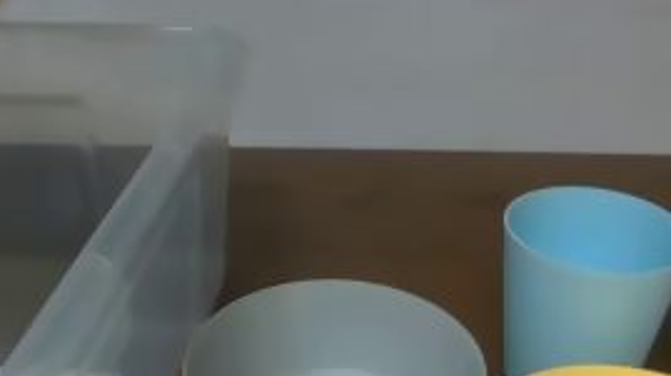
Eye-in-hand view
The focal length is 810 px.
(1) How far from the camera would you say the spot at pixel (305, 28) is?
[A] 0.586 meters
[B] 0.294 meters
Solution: [A] 0.586 meters
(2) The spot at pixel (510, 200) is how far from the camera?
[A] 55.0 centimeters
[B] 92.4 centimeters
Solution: [A] 55.0 centimeters
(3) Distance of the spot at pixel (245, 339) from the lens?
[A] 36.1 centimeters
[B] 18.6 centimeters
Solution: [A] 36.1 centimeters
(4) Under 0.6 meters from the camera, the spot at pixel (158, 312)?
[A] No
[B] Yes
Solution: [B] Yes
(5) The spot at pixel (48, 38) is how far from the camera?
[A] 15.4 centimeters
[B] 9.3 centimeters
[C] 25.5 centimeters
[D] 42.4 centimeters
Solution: [D] 42.4 centimeters
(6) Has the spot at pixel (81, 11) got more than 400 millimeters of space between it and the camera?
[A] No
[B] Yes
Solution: [B] Yes
